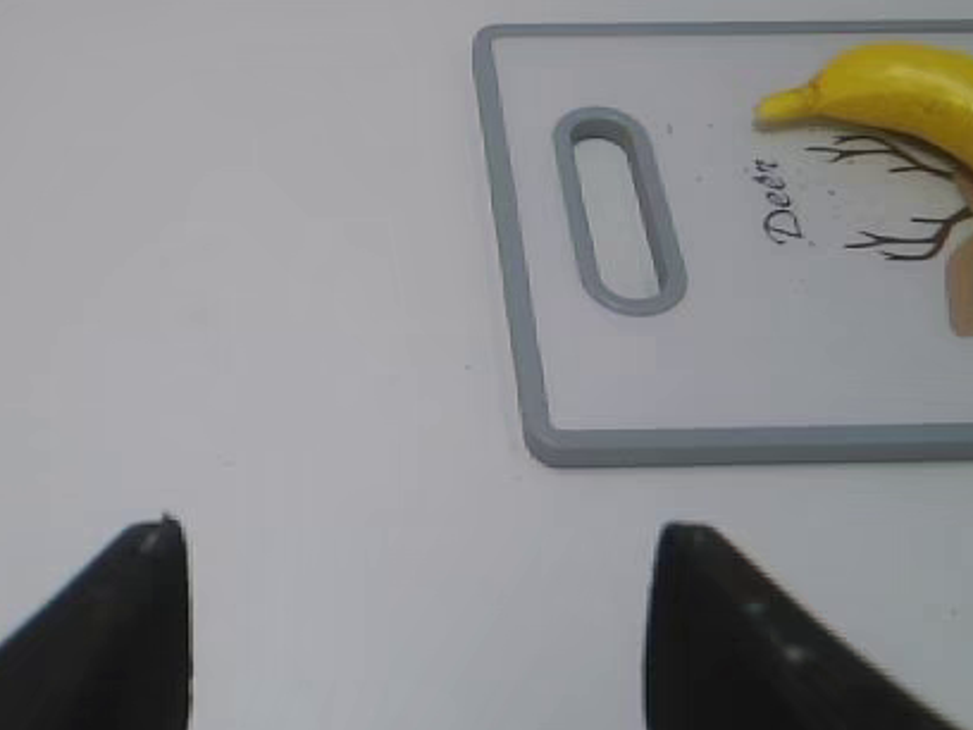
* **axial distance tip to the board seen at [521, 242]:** 12.7 in
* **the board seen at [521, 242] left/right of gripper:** right
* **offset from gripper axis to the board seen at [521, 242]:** 1.7 in right and 2.4 in down
